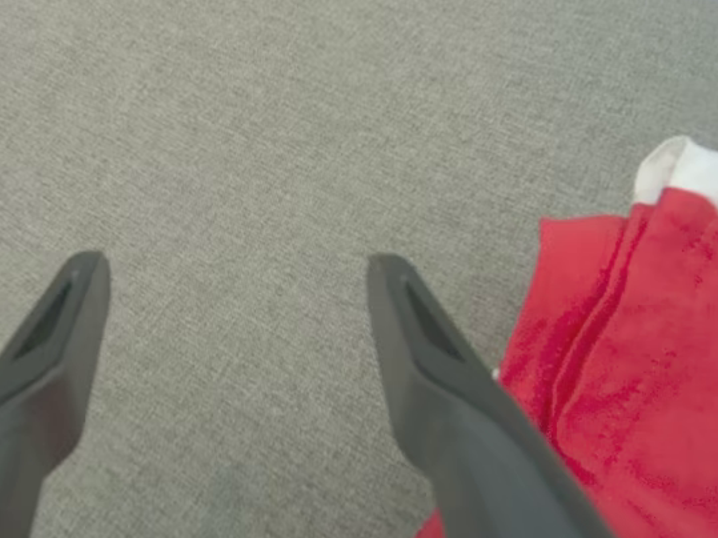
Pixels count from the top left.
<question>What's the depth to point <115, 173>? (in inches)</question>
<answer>Approximately 8.8 in</answer>
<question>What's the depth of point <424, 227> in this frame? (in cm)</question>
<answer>Approximately 21.7 cm</answer>
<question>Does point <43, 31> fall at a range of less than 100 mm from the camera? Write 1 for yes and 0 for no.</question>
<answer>0</answer>
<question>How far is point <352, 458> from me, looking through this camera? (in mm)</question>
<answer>Approximately 181 mm</answer>
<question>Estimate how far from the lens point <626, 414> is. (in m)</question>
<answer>Approximately 0.140 m</answer>
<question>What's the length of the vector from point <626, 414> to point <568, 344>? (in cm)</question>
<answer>Approximately 1.6 cm</answer>
